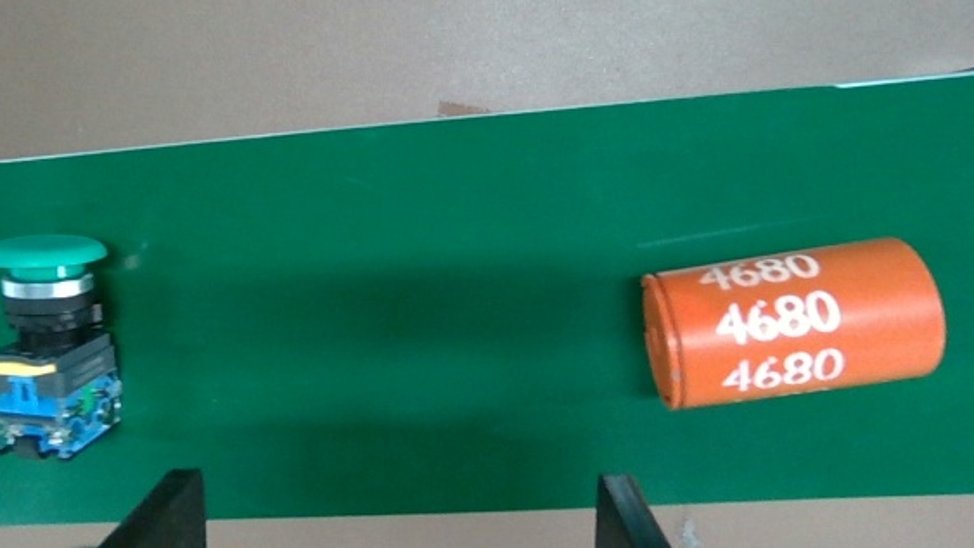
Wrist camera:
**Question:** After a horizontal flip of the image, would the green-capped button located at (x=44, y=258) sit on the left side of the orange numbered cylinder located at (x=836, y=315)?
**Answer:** no

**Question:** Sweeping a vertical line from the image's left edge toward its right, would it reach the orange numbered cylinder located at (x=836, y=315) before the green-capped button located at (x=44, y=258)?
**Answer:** no

